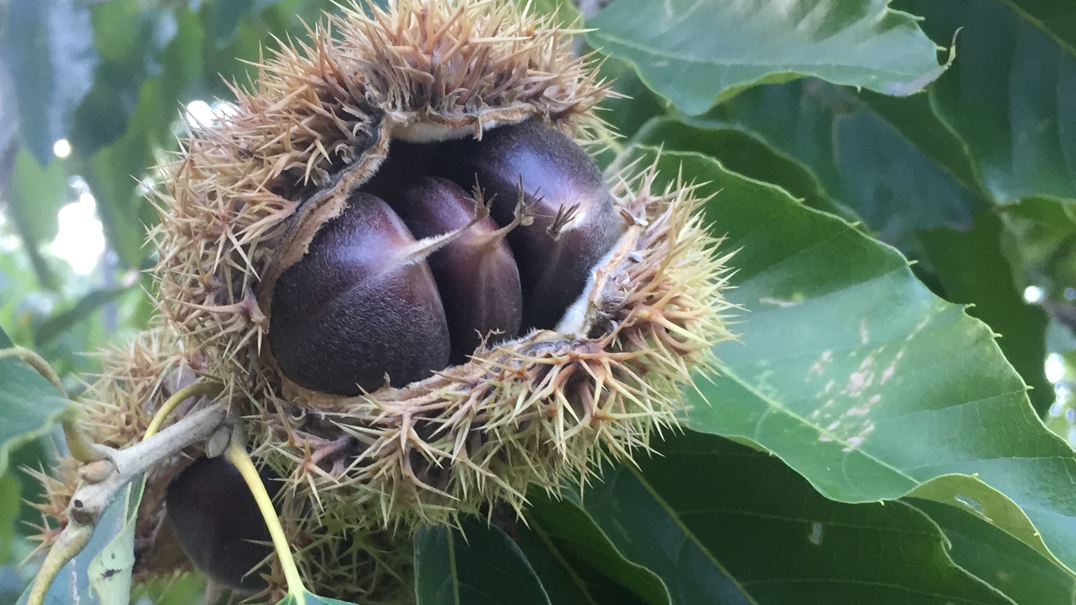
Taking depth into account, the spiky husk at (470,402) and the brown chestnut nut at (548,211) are 3.0 centimeters apart.
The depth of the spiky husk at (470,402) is 15.0 centimeters.
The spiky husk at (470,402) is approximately 6.9 centimeters in width.
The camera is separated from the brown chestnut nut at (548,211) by 16.2 centimeters.
